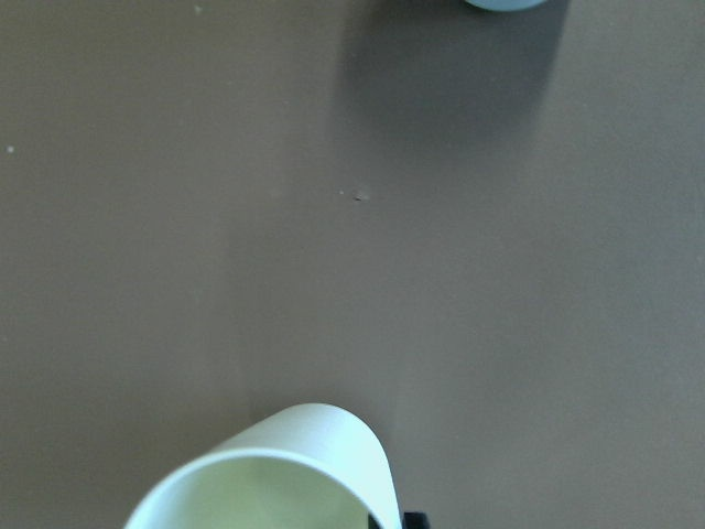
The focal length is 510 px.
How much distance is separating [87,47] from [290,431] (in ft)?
0.568

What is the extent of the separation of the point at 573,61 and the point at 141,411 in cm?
22.4

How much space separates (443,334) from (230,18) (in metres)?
0.151

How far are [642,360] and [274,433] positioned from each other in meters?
0.141

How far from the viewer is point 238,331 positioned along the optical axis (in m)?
0.212

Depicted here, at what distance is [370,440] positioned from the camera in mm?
199

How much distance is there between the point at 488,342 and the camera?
0.201 metres

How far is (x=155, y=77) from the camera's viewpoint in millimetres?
206

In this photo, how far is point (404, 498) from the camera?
0.689 feet

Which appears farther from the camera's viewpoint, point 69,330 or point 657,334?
point 69,330

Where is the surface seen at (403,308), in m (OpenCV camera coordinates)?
(0.020, 0.018, 0.203)

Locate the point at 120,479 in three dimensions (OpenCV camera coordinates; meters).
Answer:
(-0.103, 0.096, 0.224)

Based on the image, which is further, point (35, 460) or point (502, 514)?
point (35, 460)

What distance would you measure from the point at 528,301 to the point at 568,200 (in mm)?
41

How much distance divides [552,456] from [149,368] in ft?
0.558

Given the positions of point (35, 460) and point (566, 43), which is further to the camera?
point (35, 460)

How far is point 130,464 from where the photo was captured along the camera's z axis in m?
0.223

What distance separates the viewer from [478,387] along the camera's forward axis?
20.3 cm

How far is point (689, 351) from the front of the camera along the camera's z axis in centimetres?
19.2

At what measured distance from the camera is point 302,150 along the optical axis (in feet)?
0.663

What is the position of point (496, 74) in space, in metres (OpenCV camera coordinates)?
(0.053, -0.071, 0.191)
